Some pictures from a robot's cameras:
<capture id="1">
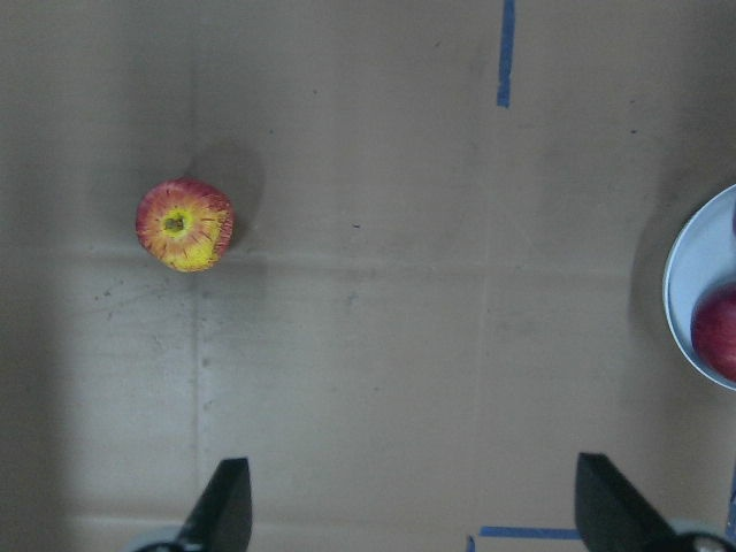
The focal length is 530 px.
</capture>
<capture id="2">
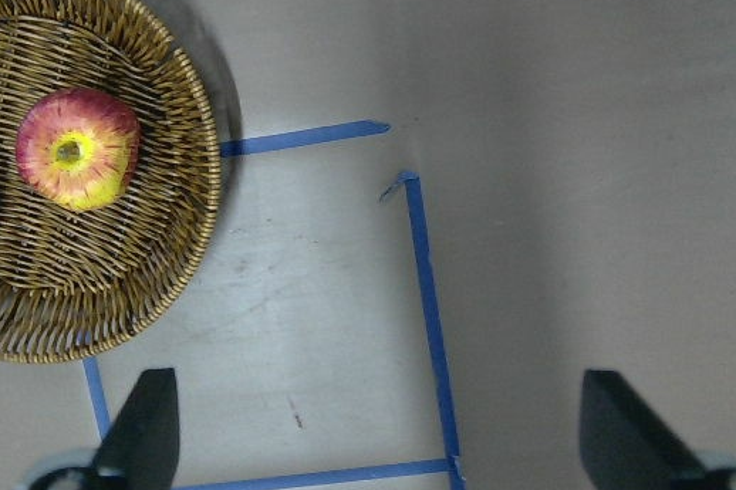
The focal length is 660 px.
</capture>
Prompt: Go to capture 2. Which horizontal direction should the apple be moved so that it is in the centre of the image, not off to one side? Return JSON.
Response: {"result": "right"}

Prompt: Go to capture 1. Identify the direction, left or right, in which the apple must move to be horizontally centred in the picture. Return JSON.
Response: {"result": "right"}

